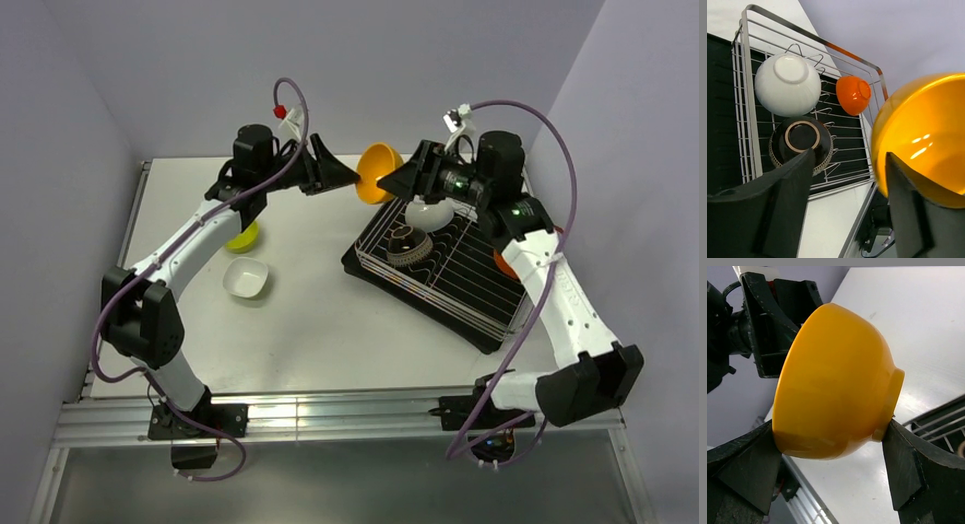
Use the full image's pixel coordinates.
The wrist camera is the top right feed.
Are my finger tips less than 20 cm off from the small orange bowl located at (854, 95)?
no
